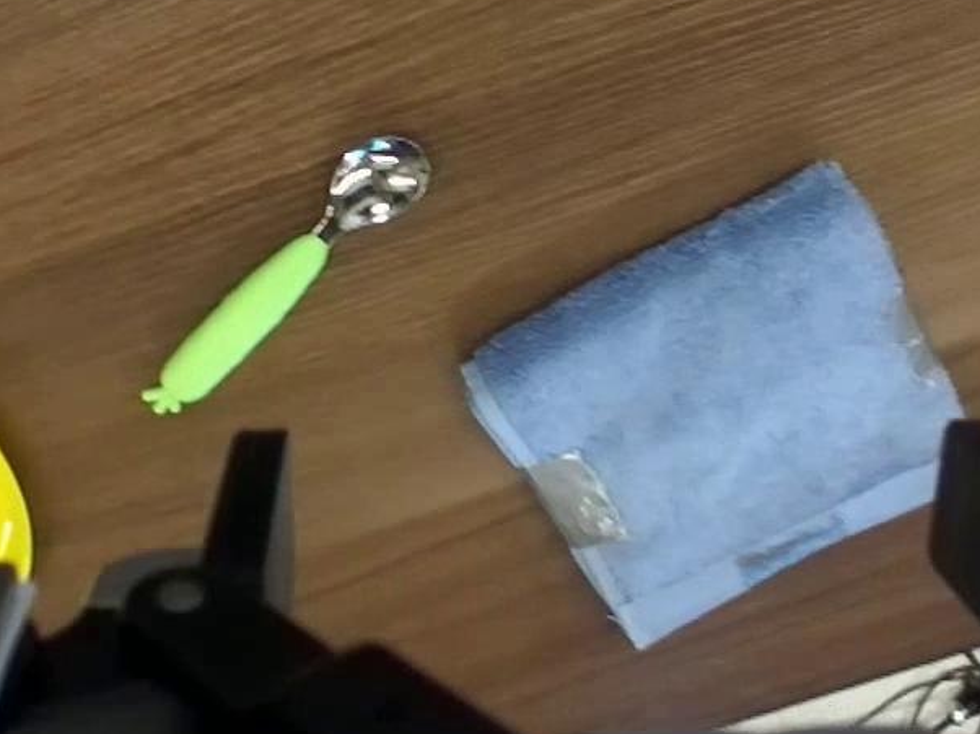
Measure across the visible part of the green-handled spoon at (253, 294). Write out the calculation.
Physical size ≈ 15.4 cm
Endpoints: (143, 397), (415, 145)
Size in pixels = √((415 − 143)² + (397 − 145)²) = 371 px
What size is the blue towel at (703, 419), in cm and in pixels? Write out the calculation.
Physical size ≈ 16.3 cm
Endpoints: (546, 501), (909, 313)
Size in pixels = √((909 − 546)² + (501 − 313)²) = 409 px
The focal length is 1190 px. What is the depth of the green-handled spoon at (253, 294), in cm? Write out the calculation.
Depth = focal length × physical size / size in pixels = 1190 × 15.4 / 371 = 49.4 cm
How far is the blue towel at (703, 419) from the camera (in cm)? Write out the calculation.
Depth = focal length × physical size / size in pixels = 1190 × 16.3 / 409 = 47.4 cm
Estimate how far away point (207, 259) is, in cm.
47.1
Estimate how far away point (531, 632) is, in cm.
56.6
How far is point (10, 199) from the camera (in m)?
0.454
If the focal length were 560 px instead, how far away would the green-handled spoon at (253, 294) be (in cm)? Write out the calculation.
Depth = focal length × physical size / size in pixels = 560 × 15.4 / 371 = 23.2 cm
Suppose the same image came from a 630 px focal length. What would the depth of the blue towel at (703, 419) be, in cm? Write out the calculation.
Depth = focal length × physical size / size in pixels = 630 × 16.3 / 409 = 25.1 cm
